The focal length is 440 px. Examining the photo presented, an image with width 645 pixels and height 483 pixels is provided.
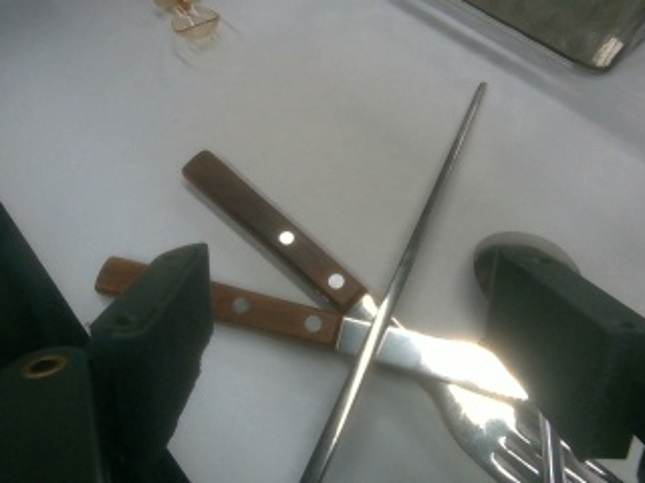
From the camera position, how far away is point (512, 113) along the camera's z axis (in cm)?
20.6

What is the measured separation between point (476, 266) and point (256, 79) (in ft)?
0.474

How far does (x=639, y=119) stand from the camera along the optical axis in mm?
199

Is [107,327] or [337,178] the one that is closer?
[107,327]

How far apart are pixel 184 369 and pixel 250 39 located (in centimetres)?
21.0

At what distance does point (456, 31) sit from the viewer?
0.233 m

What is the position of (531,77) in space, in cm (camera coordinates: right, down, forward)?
(10.1, -8.0, 21.5)

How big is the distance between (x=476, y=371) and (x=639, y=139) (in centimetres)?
13.3

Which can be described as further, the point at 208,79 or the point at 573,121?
the point at 208,79

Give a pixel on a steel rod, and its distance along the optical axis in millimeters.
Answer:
(404, 268), 174 millimeters

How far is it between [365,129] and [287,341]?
4.20 inches

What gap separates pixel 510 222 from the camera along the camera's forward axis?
0.180 metres

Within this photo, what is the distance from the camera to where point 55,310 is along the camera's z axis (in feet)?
0.748

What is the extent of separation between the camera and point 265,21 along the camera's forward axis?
0.812 feet

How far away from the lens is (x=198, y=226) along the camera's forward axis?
0.617 ft

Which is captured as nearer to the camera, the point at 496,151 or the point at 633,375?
the point at 633,375

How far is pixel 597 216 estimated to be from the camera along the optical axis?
17.9 centimetres

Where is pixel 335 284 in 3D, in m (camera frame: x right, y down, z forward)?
(0.005, 0.016, 0.161)
